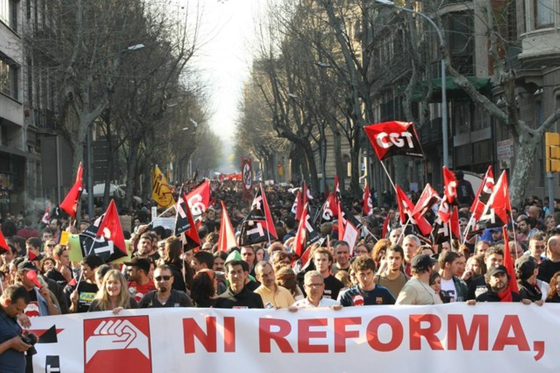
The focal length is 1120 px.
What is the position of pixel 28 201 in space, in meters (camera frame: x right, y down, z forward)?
(-10.07, 0.61, 44.69)

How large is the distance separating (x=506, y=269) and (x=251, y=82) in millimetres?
56057

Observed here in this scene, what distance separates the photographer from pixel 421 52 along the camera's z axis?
3366 cm

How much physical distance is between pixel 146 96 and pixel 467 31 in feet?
39.6

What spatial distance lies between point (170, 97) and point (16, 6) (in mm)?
6548

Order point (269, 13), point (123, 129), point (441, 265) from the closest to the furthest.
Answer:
point (441, 265) → point (269, 13) → point (123, 129)

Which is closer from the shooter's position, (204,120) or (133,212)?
(133,212)

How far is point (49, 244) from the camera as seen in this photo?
13891 millimetres

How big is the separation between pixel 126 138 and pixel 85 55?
14.3 meters

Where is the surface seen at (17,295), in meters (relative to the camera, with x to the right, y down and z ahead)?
(-1.78, 0.74, 7.59)

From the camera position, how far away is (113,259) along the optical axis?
1210 cm

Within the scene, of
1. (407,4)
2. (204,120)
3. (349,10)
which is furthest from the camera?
(204,120)

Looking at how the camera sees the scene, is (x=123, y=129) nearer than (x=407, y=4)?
No

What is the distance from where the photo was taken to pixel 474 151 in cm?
4316

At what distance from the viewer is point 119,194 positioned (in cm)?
4994

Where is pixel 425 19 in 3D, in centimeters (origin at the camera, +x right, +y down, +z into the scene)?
(395, -455, 3038)

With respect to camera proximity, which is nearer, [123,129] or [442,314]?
[442,314]

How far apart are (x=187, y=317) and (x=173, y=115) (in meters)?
47.9

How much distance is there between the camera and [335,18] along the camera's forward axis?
106 ft

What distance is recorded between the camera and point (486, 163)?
4144cm

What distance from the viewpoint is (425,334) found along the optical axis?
8.67 m

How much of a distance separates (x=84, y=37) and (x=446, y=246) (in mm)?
18491

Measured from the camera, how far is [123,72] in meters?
35.4
